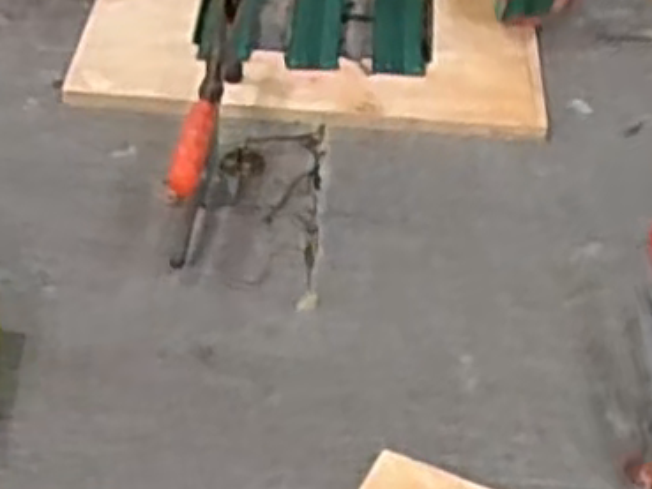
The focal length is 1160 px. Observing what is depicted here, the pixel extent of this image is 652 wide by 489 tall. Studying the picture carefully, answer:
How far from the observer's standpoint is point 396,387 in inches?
29.17

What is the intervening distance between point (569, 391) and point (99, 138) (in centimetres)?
44.4

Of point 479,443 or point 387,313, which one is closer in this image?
point 479,443

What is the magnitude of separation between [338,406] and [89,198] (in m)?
0.290

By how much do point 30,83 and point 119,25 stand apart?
110 mm

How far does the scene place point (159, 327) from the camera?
0.773 m

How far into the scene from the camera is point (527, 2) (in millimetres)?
1097

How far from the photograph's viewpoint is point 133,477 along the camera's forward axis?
659mm

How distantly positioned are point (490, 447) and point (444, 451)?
2.8 centimetres

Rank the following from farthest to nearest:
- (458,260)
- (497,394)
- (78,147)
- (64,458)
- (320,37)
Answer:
(320,37)
(78,147)
(458,260)
(497,394)
(64,458)

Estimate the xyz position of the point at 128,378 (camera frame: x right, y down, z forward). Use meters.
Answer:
(-0.126, 0.085, 0.731)

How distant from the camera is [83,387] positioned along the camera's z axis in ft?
2.361

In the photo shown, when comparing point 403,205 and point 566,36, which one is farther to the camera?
point 566,36

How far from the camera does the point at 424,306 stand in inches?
31.94

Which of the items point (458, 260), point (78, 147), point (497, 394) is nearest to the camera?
point (497, 394)

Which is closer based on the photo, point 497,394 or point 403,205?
point 497,394

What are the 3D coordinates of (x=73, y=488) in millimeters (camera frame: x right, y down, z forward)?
(-143, 138, 649)

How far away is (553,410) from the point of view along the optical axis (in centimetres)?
72.5

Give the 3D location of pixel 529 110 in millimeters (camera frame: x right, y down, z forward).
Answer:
(177, -116, 1021)

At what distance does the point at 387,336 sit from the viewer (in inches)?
30.73

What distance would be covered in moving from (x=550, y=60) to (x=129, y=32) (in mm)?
400

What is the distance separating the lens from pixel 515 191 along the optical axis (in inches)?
36.91

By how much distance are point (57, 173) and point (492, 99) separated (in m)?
0.380
